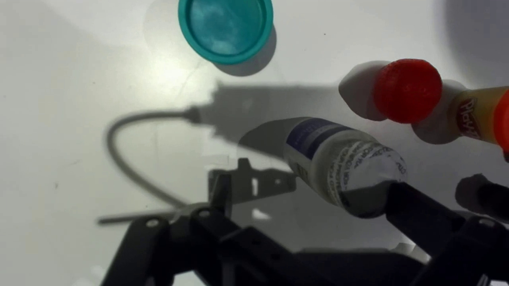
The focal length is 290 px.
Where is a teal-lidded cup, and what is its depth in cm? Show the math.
Pixel: (226, 28)
Edges: (181, 32), (271, 32)
Apparent size = 271 − 181 = 90 px
Real size ≈ 4.8 cm
Distance = focal length × real size / apparent size = 290 × 4.8 / 90 = 15.5 cm
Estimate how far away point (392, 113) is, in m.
0.20
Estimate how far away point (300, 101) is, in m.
0.22
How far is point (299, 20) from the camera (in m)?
0.21
